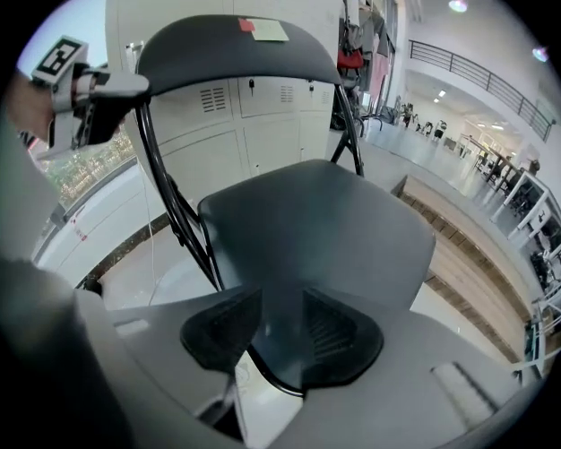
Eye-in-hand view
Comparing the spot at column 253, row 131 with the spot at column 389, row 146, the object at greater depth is the spot at column 389, row 146.
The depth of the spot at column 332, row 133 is 104.5 centimetres.
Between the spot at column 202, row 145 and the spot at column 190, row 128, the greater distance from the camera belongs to the spot at column 202, row 145.
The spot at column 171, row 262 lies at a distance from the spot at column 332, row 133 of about 153.6 centimetres.
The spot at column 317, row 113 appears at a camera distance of 55.1 centimetres.
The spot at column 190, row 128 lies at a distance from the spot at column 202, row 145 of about 6.1 centimetres.
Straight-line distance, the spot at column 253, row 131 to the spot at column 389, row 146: 125.5 centimetres.
